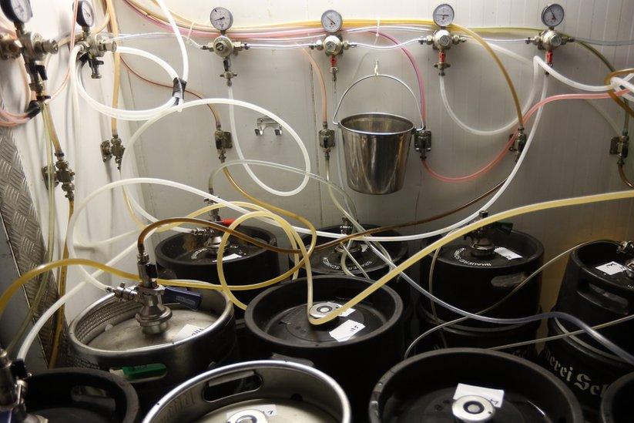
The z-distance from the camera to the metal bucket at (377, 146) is 155.1cm.
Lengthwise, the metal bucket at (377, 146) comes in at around 33.0cm.
